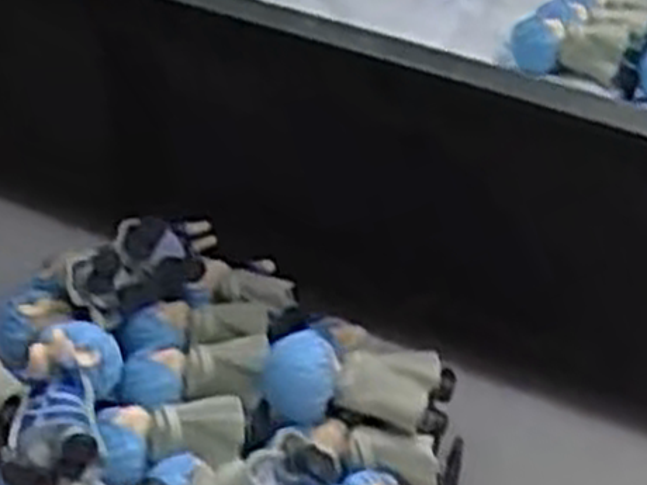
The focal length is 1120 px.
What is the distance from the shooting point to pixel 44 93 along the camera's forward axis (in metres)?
0.49

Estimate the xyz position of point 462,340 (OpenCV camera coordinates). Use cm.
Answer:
(5.7, 4.0, 45.2)

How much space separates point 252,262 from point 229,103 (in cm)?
6.3

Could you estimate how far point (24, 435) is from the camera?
1.172 feet

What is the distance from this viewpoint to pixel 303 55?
412 millimetres

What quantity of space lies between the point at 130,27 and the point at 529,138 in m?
0.16

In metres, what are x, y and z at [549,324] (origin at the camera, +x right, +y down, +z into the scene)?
(0.088, 0.032, 0.430)

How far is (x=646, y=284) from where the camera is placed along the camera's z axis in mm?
393

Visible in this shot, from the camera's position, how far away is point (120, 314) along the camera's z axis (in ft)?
1.39

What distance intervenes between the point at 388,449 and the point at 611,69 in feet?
0.73

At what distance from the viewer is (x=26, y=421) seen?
0.36 meters

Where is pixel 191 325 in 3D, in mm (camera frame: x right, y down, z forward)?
(-47, 30, 425)

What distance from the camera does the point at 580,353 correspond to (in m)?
0.43

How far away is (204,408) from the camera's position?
0.38 metres

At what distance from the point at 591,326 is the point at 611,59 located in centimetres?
14.1

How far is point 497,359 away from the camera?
1.471 feet
